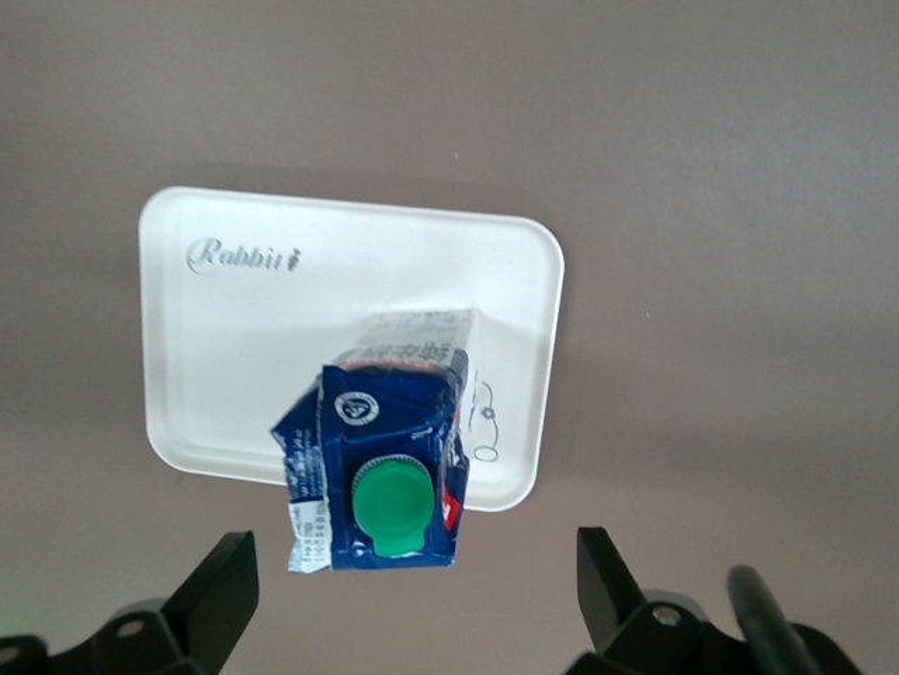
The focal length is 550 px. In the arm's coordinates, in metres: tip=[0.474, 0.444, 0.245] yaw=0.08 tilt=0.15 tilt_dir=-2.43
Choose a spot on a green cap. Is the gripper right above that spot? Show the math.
Green cap: at (391, 485)
Where the gripper would land: (439, 463)
Error right in the image ≈ -0.016 m
Error up in the image ≈ -0.003 m
Image right, in the arm's axes = (cos(yaw), sin(yaw)) = (cos(0.08), sin(0.08)) = (0.997, 0.080)
Image up, in the arm's axes = (-sin(yaw), cos(yaw)) = (-0.080, 0.997)
Move = error right · image right + error up · image up = -0.016 · (0.997, 0.080) + (-0.003) · (-0.080, 0.997) = (-0.016, -0.004) m
Goal = tip + move = (0.474, 0.444) + (-0.016, -0.004) = (0.458, 0.440) m
Length of the move = √((-0.016)² + (-0.004)²) = 0.016 m
Lined up (within 0.02 m)? 0.016 < 0.02, so yes
